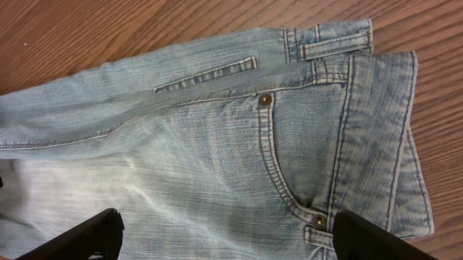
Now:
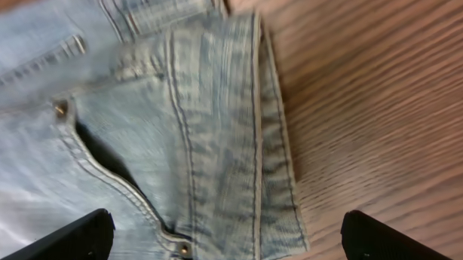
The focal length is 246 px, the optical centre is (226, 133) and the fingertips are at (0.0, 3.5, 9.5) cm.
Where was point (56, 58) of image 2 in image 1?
[231, 71]
